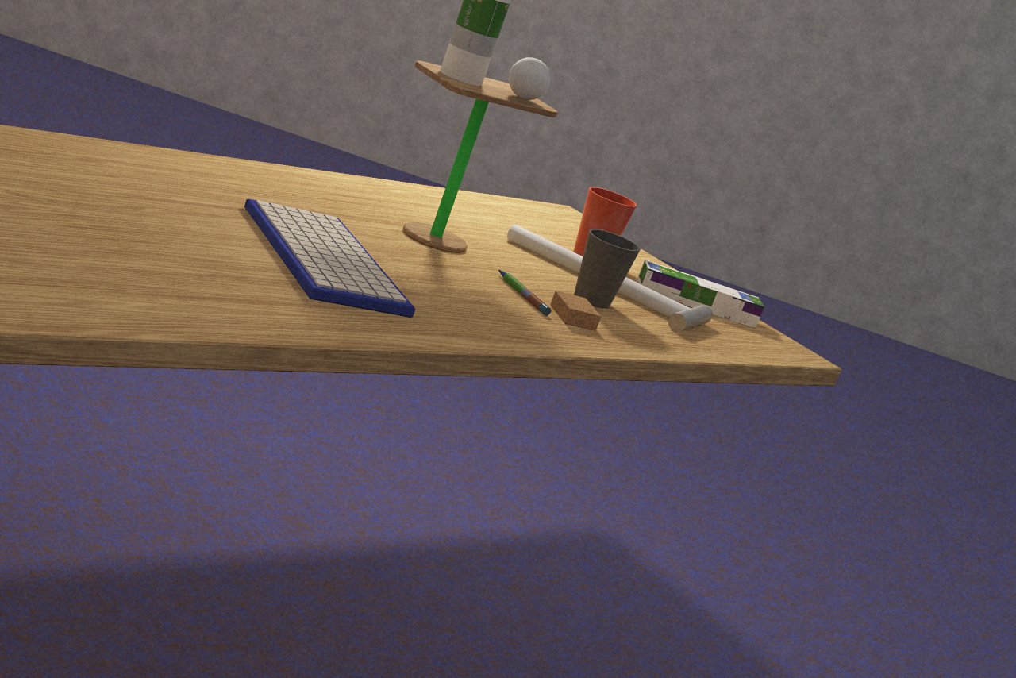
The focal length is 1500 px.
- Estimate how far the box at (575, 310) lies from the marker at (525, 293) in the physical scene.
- They're about 0.08 metres apart.
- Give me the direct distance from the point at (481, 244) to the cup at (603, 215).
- approx 0.21 metres
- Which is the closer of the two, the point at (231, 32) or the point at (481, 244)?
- The point at (481, 244).
